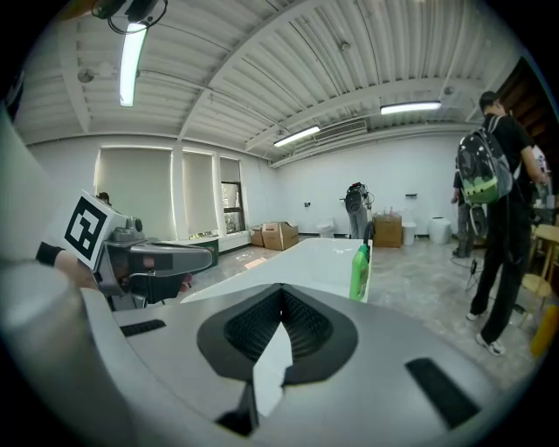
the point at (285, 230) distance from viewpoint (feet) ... 9.8
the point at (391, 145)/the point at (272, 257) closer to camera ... point at (272, 257)
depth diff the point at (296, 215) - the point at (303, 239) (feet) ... 2.2
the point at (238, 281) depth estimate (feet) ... 2.5
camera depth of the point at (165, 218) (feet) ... 7.1
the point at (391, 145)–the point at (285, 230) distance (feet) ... 11.0
